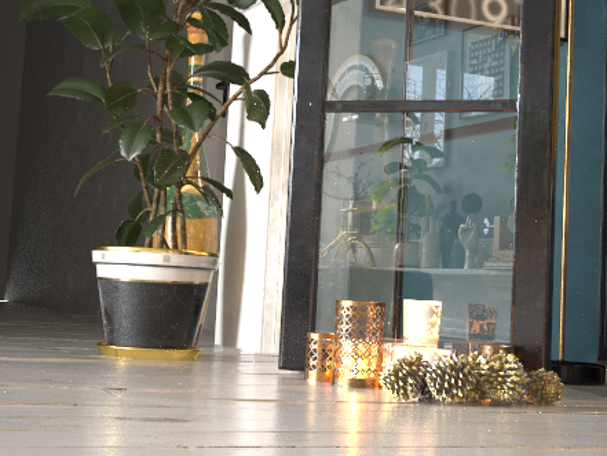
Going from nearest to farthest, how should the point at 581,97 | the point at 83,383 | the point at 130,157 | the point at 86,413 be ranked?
1. the point at 86,413
2. the point at 83,383
3. the point at 130,157
4. the point at 581,97

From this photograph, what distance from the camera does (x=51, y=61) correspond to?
28.2 ft

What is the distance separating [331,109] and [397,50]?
0.22 metres

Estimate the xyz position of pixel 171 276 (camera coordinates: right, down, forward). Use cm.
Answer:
(-35, 13, 327)

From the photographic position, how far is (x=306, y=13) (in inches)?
119

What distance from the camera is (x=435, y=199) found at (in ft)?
9.49

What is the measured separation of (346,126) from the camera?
2.98 meters

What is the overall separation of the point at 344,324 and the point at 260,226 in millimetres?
1370

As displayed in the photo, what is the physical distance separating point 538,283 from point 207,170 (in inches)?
62.1

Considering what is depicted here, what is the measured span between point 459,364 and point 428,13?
0.96 meters

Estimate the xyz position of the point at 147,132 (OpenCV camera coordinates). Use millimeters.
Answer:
(-422, -258, 3281)

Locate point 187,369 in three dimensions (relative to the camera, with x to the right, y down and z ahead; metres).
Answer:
(-0.28, 0.34, 2.96)

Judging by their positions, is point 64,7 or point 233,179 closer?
point 64,7

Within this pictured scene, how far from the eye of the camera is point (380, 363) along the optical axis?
9.52 feet

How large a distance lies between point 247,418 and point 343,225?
108 centimetres

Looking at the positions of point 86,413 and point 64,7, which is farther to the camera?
point 64,7

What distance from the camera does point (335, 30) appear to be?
9.87ft

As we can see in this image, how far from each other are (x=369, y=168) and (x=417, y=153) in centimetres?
12

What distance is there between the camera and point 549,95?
9.20 ft

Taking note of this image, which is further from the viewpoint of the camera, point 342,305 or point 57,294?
point 57,294

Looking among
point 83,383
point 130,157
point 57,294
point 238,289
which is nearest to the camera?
point 83,383

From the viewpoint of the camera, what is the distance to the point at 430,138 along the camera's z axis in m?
2.91

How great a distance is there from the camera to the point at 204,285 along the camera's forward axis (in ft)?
11.0
